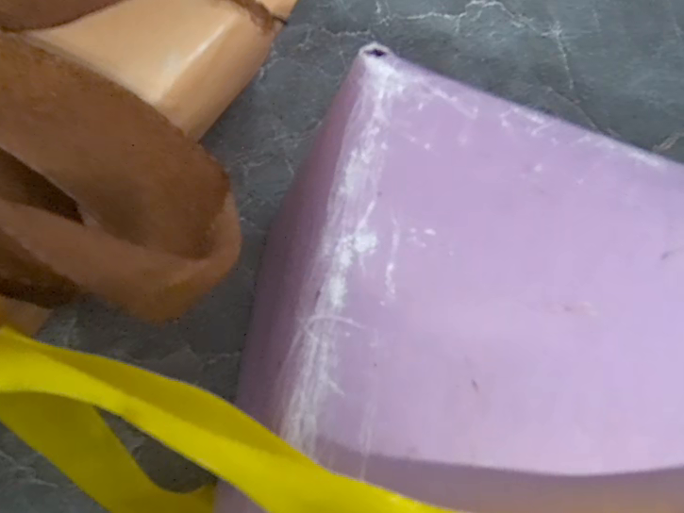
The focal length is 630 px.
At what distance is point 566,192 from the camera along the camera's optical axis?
0.113 meters

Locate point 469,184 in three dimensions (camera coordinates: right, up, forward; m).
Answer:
(0.021, 0.011, 0.108)

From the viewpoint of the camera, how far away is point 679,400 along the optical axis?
0.108 metres

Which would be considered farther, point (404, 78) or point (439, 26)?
point (439, 26)

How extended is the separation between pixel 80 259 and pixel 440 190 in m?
0.057

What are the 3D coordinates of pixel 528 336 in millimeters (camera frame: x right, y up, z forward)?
(30, -12, 103)

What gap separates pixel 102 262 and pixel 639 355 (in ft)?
0.285

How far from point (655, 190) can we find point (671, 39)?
146 mm

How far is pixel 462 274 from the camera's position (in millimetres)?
103

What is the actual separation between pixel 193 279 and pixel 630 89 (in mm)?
189

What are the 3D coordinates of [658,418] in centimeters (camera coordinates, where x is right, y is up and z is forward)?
(5.1, -2.5, 10.6)

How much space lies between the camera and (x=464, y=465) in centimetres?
9.4

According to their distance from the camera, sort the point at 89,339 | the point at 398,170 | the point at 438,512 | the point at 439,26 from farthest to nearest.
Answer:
the point at 439,26 → the point at 89,339 → the point at 398,170 → the point at 438,512

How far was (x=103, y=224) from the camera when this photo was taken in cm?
9.8

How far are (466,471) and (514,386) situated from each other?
1.5cm

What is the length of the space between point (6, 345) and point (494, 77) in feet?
0.543

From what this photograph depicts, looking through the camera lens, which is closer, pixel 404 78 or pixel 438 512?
pixel 438 512

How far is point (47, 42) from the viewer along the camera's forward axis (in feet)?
0.338

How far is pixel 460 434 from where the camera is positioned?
95 mm

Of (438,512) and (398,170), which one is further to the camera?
(398,170)

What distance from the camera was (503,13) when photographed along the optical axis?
0.217 metres

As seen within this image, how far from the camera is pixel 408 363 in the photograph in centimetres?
9.5

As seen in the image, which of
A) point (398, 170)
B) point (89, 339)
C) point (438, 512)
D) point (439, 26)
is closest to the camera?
point (438, 512)
